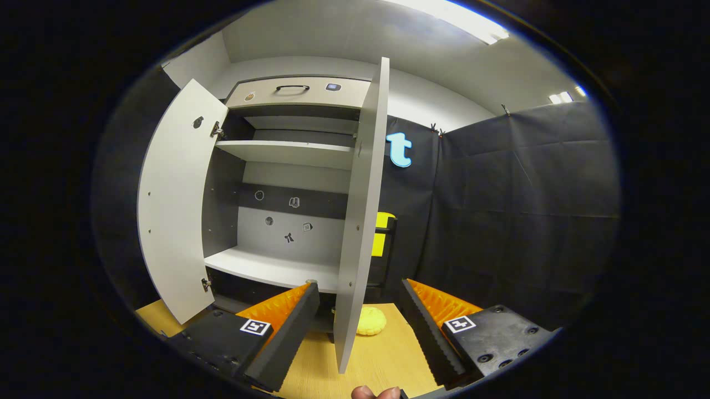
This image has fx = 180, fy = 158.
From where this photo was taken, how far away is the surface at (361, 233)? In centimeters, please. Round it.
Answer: 22 centimeters.
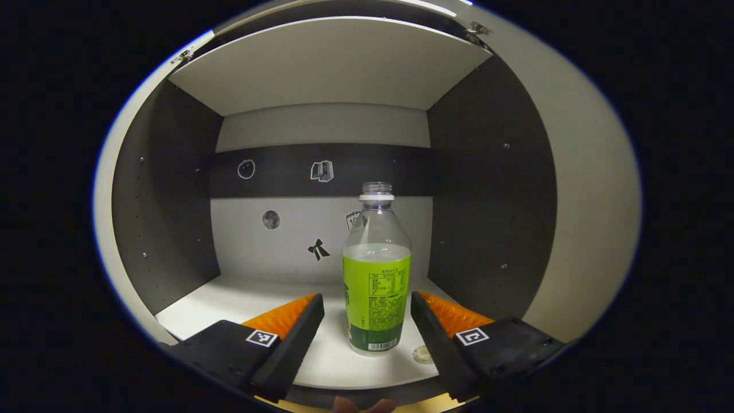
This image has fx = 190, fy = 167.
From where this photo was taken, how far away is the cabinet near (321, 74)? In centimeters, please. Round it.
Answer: 23 centimeters.
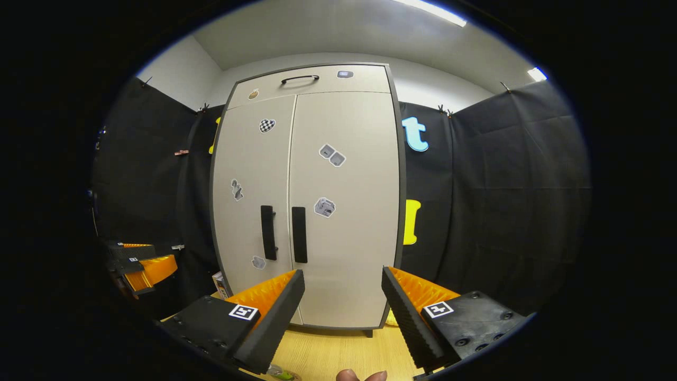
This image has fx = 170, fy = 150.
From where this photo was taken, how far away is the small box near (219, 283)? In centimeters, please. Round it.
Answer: 45 centimeters.
